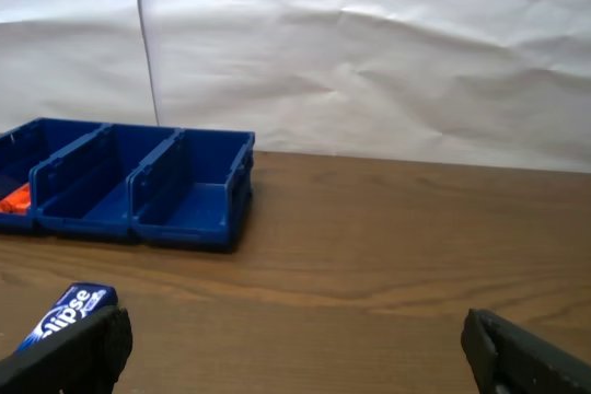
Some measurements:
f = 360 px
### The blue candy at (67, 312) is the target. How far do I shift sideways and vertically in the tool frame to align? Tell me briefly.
Shift 18.0 cm to the left and 13.0 cm down.

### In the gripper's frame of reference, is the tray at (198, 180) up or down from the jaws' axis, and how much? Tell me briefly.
Go 13.8 cm down.

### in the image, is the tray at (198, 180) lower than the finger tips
No.

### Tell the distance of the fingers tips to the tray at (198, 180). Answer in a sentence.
Distance from the claw tips to the tray at (198, 180) is estimated at 42.9 cm.

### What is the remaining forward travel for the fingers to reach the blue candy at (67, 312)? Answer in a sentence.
The gripper's remaining advance to be level with the blue candy at (67, 312) is 12.2 cm.

